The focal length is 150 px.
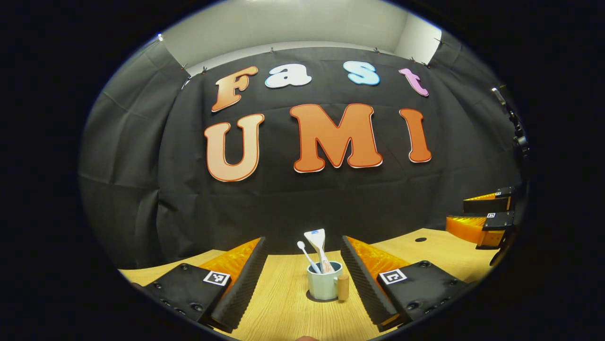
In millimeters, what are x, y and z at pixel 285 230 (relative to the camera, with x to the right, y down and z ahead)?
(-66, 255, 568)

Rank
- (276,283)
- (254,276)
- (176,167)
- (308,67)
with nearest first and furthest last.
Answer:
1. (254,276)
2. (276,283)
3. (176,167)
4. (308,67)

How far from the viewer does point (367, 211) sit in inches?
22.49

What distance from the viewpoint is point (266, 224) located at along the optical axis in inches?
22.35

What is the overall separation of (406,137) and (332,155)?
396 millimetres

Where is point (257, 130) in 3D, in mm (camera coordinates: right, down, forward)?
(-181, -203, 576)

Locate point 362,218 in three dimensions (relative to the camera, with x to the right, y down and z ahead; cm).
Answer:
(25.0, 20.6, 57.0)

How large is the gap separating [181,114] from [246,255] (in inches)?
33.99

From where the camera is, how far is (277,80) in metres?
0.609

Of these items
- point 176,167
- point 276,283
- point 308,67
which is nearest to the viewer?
point 276,283

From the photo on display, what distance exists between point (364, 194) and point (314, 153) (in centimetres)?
27.4

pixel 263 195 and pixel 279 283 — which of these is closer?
pixel 279 283

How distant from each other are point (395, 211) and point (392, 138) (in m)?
0.370

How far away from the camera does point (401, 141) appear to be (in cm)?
57.2

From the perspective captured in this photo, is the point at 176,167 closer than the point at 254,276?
No

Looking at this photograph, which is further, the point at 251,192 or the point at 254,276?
the point at 251,192

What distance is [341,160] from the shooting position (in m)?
0.567

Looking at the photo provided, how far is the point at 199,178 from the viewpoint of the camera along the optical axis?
0.577 m

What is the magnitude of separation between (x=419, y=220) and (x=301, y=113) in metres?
0.804

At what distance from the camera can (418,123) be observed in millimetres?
583

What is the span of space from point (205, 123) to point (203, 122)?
0.051 feet

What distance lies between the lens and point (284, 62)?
635 mm

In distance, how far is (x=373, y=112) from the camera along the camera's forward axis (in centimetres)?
58.5
